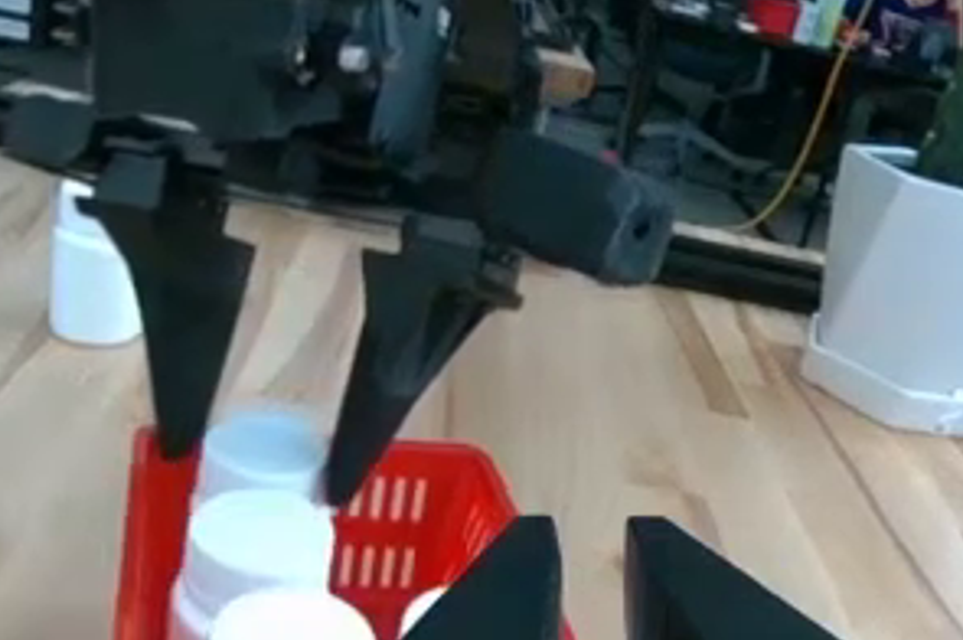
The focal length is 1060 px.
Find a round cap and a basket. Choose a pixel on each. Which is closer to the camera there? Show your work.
Round cap: at (262, 533), depth ~ 26.5 cm
Basket: at (429, 511), depth ~ 36.0 cm
Compare the depths: 26.5 < 36.0
Closer: round cap
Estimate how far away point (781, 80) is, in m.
3.542
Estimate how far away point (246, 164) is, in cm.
29.5
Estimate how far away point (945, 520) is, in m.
0.530
